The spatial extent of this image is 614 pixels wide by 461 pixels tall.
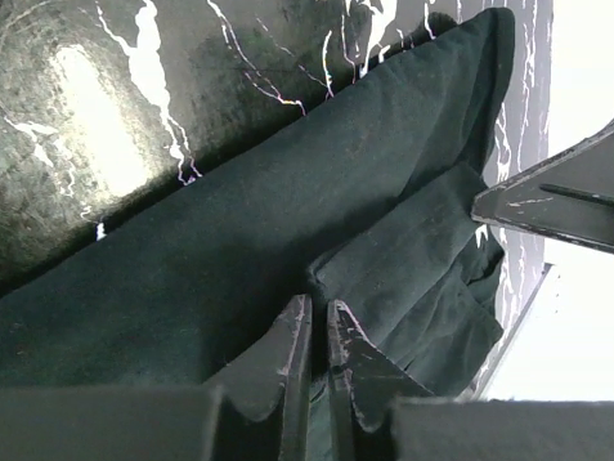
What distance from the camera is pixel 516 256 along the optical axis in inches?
18.22

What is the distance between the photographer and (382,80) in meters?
0.212

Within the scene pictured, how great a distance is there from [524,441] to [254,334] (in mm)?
145

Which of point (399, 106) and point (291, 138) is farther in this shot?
point (399, 106)

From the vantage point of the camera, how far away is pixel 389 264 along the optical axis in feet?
0.689

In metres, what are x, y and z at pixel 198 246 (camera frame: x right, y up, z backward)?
(-0.032, -0.005, -0.149)

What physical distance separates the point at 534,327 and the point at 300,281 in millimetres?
488

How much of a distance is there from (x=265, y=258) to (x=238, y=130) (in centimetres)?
4.6

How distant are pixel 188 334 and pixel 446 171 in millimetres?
169

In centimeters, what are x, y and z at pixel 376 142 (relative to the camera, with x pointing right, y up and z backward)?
(2.8, 3.6, -20.3)

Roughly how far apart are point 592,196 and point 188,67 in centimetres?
19.6

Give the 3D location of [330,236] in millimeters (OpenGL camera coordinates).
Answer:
(9, -2, -195)

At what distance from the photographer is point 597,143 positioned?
9.30 inches

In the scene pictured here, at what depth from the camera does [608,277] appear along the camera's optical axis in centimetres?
58.4

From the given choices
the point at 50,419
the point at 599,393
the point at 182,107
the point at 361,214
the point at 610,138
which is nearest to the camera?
the point at 50,419

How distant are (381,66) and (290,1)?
5.1 cm

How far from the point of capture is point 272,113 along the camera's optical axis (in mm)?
189

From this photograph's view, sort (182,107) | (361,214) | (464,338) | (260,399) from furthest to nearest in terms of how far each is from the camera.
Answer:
(464,338), (361,214), (182,107), (260,399)

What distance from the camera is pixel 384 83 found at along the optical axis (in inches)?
8.31

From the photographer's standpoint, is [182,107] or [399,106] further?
[399,106]

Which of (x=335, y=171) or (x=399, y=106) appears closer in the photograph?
(x=335, y=171)

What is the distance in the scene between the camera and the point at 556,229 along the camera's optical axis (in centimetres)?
24.9

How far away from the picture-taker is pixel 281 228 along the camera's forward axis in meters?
0.172
